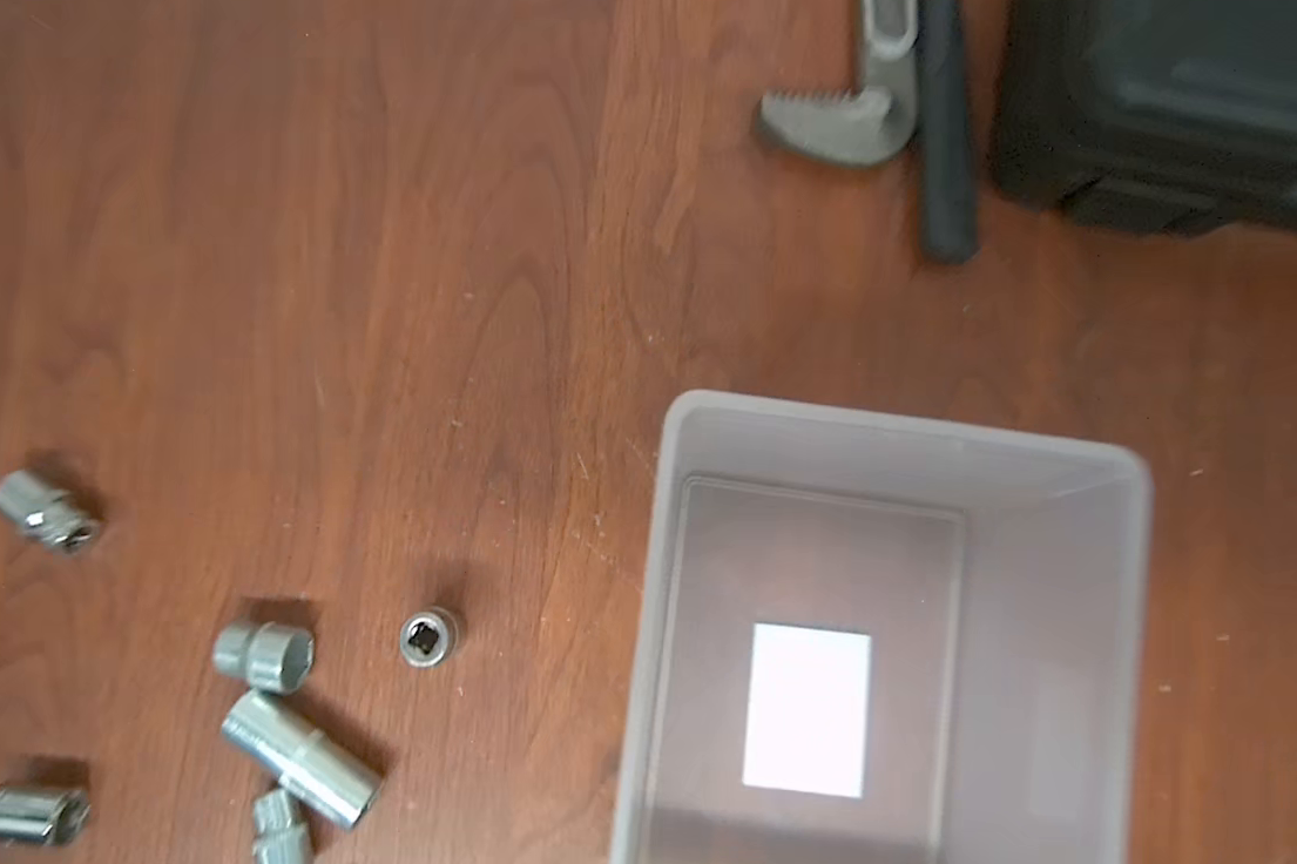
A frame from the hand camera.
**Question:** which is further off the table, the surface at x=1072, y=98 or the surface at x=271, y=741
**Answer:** It's the surface at x=1072, y=98.

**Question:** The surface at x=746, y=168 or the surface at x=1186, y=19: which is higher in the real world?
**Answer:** It's the surface at x=1186, y=19.

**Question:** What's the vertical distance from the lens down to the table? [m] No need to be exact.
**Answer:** The camera is at 0.26 meters.

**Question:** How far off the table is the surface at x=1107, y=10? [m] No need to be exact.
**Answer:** Its height is 0.07 meters.

